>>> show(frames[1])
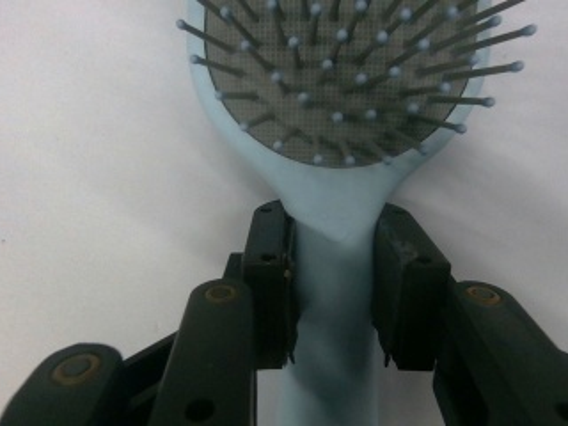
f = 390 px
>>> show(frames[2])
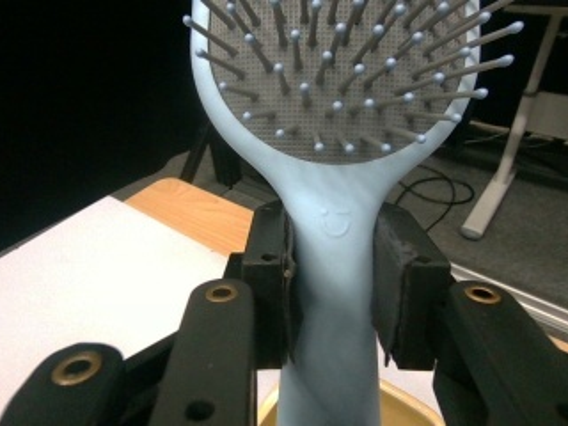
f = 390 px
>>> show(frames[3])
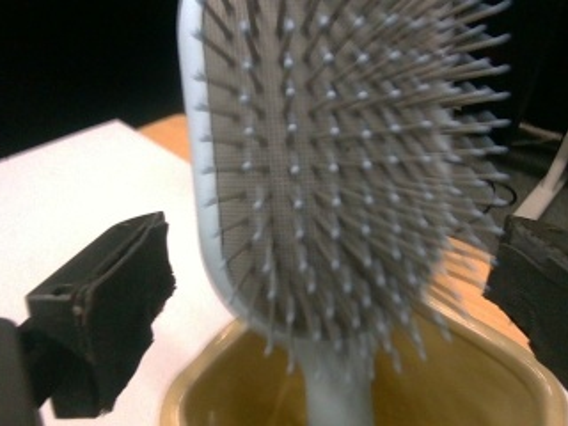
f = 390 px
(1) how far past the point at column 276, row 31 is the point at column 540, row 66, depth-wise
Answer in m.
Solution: roughly 1.240 metres
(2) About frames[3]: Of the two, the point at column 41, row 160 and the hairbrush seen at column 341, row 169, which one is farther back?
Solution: the point at column 41, row 160
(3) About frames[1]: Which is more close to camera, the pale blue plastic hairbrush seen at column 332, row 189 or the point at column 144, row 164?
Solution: the pale blue plastic hairbrush seen at column 332, row 189
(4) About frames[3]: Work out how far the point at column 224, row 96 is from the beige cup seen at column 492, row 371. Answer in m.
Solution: roughly 0.105 metres
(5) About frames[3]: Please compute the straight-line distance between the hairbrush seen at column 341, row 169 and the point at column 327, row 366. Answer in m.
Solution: roughly 0.049 metres
